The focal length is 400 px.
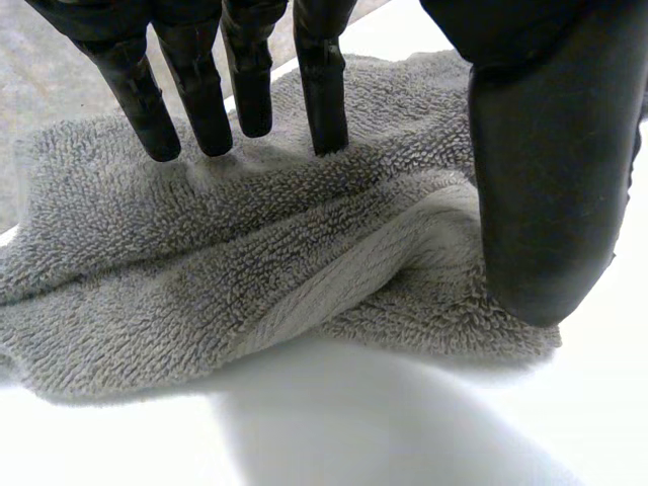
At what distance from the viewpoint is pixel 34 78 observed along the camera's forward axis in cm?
50.1

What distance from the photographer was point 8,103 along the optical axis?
493mm

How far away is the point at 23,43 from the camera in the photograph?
48.7cm

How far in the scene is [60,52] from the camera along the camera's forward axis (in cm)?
51.0

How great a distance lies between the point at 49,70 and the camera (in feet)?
1.664
